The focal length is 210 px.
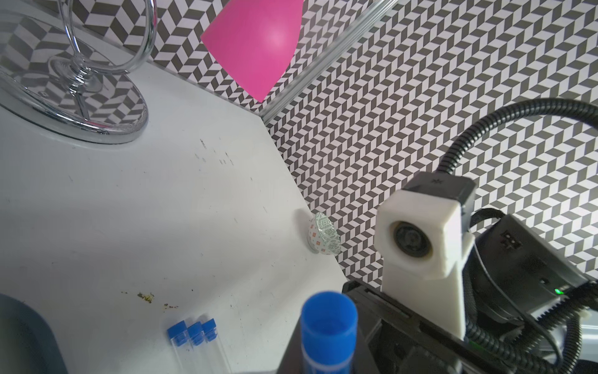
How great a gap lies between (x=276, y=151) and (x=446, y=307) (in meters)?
0.624

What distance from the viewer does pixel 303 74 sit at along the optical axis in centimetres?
66.8

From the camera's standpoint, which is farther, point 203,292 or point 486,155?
point 486,155

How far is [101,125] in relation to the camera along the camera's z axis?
24.2cm

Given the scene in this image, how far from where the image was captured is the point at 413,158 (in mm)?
608

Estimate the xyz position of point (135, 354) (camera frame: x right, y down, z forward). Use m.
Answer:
(-0.165, 0.131, 0.189)

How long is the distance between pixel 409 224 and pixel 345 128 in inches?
24.22

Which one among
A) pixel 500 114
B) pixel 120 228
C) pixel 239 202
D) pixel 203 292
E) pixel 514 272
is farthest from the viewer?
pixel 239 202

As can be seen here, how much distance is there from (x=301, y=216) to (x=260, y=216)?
183 millimetres

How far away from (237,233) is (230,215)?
33 millimetres

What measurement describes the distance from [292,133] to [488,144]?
0.563 m

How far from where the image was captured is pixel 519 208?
53.8 centimetres

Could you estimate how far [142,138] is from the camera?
302mm

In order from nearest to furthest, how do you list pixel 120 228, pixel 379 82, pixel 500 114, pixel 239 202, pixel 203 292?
pixel 500 114
pixel 120 228
pixel 203 292
pixel 239 202
pixel 379 82

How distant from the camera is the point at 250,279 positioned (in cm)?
33.9

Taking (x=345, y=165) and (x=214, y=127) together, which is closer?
(x=214, y=127)

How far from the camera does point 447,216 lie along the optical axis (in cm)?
8.2

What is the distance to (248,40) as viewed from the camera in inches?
8.48

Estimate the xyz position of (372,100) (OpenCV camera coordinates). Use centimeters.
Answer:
(17.1, -27.9, 62.9)

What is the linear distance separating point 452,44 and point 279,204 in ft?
1.969

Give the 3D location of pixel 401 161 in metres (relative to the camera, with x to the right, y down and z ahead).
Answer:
(0.253, -0.104, 0.619)

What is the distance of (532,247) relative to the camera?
13.7 centimetres

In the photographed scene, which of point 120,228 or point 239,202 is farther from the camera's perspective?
point 239,202
